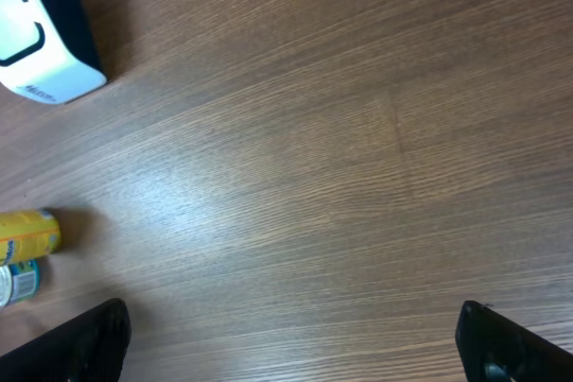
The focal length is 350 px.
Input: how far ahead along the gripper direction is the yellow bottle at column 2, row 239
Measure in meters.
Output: approximately 0.216 meters
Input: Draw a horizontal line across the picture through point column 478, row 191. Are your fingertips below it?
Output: yes
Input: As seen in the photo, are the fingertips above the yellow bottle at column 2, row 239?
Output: no
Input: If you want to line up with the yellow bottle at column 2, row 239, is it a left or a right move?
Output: left
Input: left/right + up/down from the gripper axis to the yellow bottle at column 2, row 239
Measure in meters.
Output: left by 0.292 meters / down by 0.115 meters
